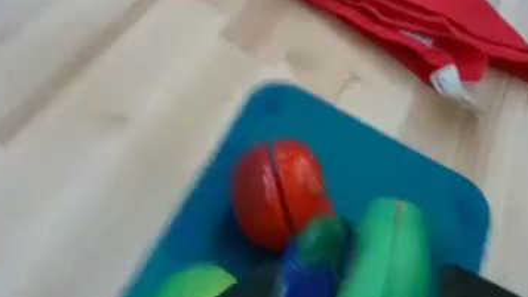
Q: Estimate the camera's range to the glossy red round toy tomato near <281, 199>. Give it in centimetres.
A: 21.9
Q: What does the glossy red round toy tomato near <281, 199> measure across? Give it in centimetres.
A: 4.7
